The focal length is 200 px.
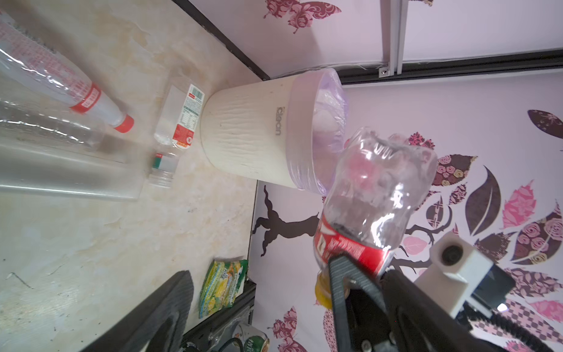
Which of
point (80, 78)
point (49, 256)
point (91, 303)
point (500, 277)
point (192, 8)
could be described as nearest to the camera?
point (500, 277)

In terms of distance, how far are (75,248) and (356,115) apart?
2.366 feet

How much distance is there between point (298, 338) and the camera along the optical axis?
712 millimetres

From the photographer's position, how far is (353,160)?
144 mm

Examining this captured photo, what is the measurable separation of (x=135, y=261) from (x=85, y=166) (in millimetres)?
191

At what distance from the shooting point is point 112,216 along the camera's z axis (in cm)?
36.4

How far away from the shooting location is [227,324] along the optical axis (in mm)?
668

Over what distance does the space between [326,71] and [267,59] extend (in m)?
0.371

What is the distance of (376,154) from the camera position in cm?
13.8

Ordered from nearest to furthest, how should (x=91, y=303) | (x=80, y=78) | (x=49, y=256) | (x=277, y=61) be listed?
(x=80, y=78), (x=49, y=256), (x=91, y=303), (x=277, y=61)

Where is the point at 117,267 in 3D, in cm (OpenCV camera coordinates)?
(-29.6, 15.3, 38.1)

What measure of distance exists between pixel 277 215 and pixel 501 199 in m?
0.633

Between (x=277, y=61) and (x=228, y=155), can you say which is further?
(x=277, y=61)

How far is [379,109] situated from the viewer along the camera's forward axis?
2.072ft

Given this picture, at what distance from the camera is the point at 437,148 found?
1.824ft

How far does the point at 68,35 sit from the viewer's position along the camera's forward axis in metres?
0.289

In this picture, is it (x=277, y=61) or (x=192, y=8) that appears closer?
(x=192, y=8)

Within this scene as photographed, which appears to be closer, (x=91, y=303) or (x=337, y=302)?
(x=337, y=302)

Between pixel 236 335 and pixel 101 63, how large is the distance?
0.756 meters

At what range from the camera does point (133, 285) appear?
0.411 m

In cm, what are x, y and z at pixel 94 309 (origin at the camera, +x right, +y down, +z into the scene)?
(-31.4, 20.8, 35.9)

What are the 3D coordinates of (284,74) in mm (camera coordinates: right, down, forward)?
(14, -362, 761)

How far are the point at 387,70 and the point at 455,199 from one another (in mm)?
386
